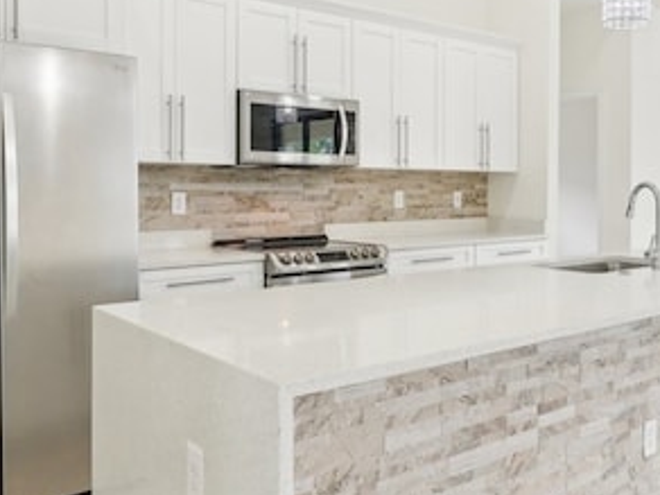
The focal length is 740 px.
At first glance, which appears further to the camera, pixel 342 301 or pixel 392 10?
pixel 392 10

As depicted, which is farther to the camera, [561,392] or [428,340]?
[561,392]

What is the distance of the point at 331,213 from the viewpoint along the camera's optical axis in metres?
4.78

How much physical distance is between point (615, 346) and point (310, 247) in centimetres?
192

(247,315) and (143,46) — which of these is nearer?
(247,315)

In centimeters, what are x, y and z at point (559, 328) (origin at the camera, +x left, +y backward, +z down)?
(-56, -176, 20)

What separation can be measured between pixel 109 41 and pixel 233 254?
3.79ft

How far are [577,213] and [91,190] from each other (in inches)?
175

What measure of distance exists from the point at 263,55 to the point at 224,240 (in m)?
1.07

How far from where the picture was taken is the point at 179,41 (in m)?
3.82

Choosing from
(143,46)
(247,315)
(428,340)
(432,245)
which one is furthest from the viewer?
(432,245)

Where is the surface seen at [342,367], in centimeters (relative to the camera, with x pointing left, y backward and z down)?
(-3, -146, 23)

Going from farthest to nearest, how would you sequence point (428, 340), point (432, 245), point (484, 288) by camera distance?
point (432, 245) > point (484, 288) > point (428, 340)

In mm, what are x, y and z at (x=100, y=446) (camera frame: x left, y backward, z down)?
(591, -2090, 518)

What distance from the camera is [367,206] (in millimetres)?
4949

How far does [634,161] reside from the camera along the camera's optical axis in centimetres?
565

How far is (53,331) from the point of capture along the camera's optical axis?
3043 mm

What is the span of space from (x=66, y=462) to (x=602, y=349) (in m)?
2.11

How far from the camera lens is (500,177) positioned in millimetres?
5479

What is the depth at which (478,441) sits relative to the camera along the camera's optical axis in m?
2.07

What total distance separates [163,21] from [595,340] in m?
2.62

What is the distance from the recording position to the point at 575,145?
615 cm

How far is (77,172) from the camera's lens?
305 centimetres
